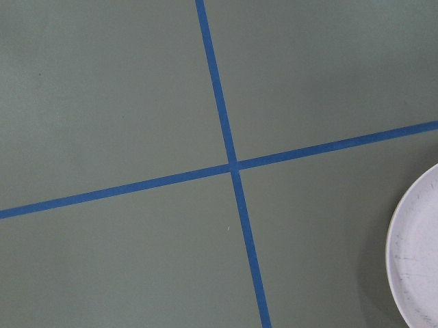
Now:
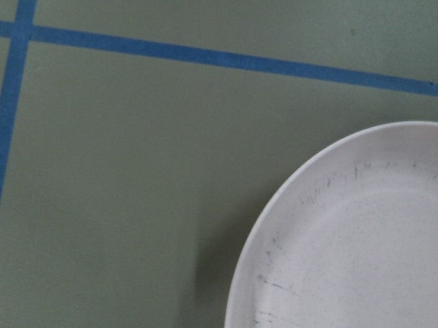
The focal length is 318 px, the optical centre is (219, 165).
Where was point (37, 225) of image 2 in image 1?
[273, 258]
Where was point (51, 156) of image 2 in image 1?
[268, 224]
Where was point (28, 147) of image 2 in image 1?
[256, 223]
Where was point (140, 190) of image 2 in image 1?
[316, 229]
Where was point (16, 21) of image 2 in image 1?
[229, 162]
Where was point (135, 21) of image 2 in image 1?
[285, 142]
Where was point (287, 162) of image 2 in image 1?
[389, 192]
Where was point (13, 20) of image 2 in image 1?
[227, 162]
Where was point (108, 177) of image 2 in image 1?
[298, 226]
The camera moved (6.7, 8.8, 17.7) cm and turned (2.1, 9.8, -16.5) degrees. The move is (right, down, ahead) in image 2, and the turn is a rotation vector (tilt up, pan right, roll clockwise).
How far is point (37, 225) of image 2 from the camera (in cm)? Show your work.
In image 1: (273, 258)
Lens distortion: small
Without the rotation = (273, 258) rotated by (-2.1, -9.8, 16.5) degrees = (189, 274)
Parallax in x = 189 - 37 = 152 px
Pixels from centre = 189 - 219 = -30 px
Depth = (focal length × move right - pixels from centre × move ahead) / parallax = (318 × 6.7 - (-30) × 17.7) / 152 = (2130.6 - (-531)) / 152 = 2661.6 / 152 = 17.5 cm
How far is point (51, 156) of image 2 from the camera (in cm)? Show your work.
In image 1: (268, 224)
Lens distortion: small
Without the rotation = (268, 224) rotated by (-2.1, -9.8, 16.5) degrees = (194, 239)
Parallax in x = 194 - 51 = 143 px
Pixels from centre = 194 - 219 = -25 px
Depth = (focal length × move right - pixels from centre × move ahead) / parallax = (318 × 6.7 - (-25) × 17.7) / 143 = (2130.6 - (-442.5)) / 143 = 2573.1 / 143 = 18.0 cm
